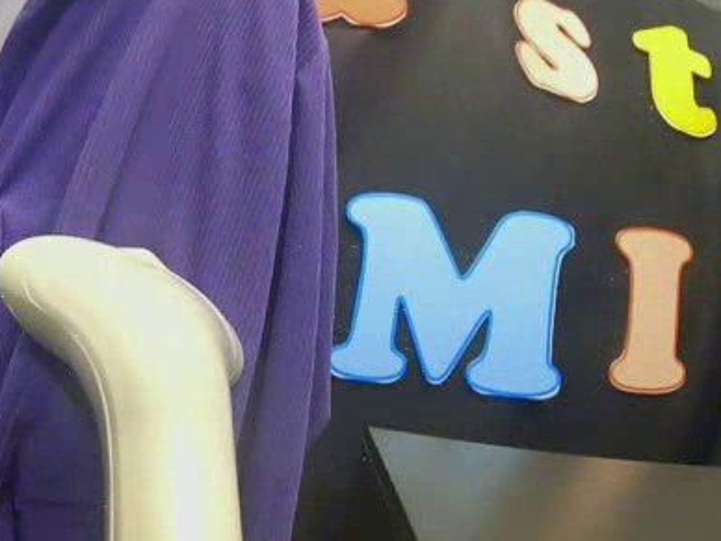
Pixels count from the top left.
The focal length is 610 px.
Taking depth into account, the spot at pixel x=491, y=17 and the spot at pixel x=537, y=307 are fifty-five centimetres apart.
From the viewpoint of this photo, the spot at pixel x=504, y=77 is ninety-four centimetres away.
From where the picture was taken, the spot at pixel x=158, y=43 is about twenty-seven centimetres away.
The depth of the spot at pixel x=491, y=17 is ninety-six centimetres.
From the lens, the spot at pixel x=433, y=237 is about eighty-seven centimetres away.
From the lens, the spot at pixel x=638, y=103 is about ninety-nine centimetres away.
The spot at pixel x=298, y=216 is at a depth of thirty centimetres.
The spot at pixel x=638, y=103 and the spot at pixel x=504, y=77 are twenty-eight centimetres apart.
